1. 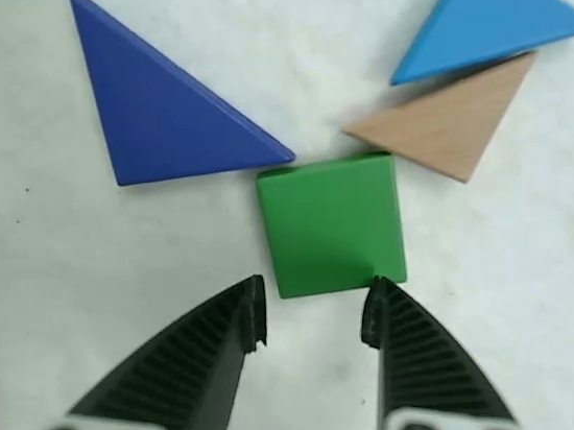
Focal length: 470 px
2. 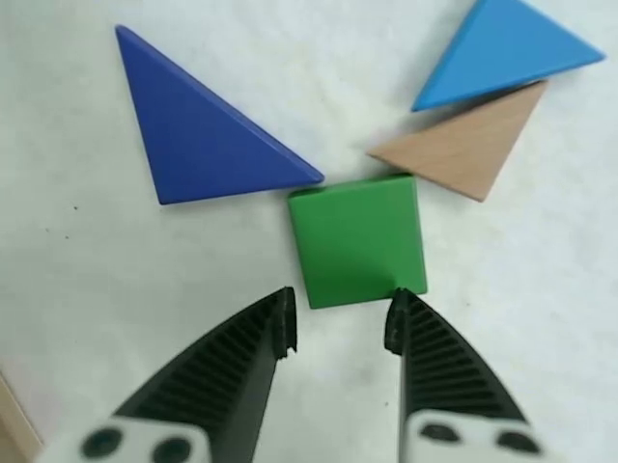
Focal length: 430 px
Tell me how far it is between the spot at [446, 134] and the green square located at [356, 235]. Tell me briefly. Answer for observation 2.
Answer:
Around 36 mm, point to point.
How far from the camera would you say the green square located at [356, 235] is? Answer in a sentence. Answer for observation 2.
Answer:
I'd say 122 mm.
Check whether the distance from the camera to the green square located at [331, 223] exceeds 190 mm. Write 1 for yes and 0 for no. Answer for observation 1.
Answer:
0
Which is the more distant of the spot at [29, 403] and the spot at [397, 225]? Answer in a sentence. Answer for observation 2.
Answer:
That's the spot at [29, 403].
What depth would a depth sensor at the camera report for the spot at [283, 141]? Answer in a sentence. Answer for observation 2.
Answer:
It's roughly 124 mm from the lens.
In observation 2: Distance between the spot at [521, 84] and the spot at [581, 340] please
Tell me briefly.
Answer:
Roughly 81 mm in a straight line.
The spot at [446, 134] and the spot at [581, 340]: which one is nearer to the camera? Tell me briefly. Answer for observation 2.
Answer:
The spot at [446, 134], I think.
